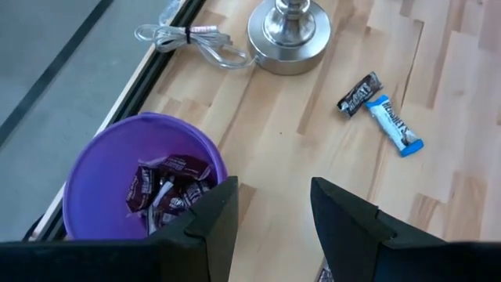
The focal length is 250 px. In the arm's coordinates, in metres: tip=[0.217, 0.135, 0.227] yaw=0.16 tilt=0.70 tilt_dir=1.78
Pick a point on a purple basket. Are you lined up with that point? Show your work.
Purple basket: pixel (152, 135)
Where the gripper would land if lowered straight down: (269, 219)
Offset right in the image ≈ -0.128 m
Offset up in the image ≈ 0.084 m
Image right, in the arm's axes = (cos(yaw), sin(yaw)) = (cos(0.16), sin(0.16)) = (0.987, 0.159)
Image up, in the arm's axes = (-sin(yaw), cos(yaw)) = (-0.159, 0.987)
Move = offset right × image right + offset up × image up = -0.128 × (0.987, 0.159) + 0.084 × (-0.159, 0.987) = (-0.140, 0.063) m
New position = tip + move = (0.217, 0.135) + (-0.140, 0.063) = (0.077, 0.198) m
Distance to move = √((-0.140)² + 0.063²) = 0.154 m
Lined up (within 0.02 m)? 0.154 ≥ 0.02, so no
